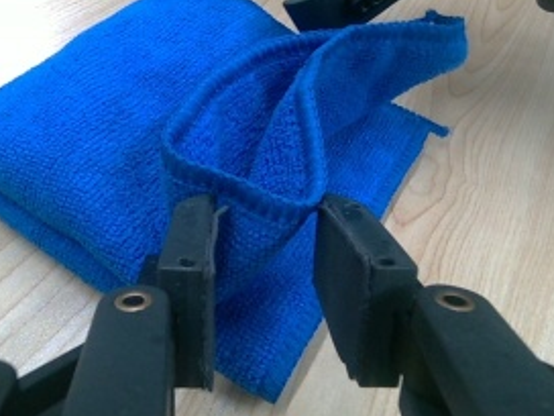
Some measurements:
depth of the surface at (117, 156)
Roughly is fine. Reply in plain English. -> 14 centimetres from the camera.
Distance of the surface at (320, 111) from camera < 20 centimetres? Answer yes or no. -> yes
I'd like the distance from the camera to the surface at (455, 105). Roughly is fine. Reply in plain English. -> Around 24 centimetres.
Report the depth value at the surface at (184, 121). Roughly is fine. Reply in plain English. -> It's roughly 11 centimetres from the lens.
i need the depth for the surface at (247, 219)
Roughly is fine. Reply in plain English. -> Somewhere near 10 centimetres.
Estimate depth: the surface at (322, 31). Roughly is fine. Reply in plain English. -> About 14 centimetres from the camera.
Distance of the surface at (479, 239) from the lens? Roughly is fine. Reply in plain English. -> Approximately 18 centimetres.
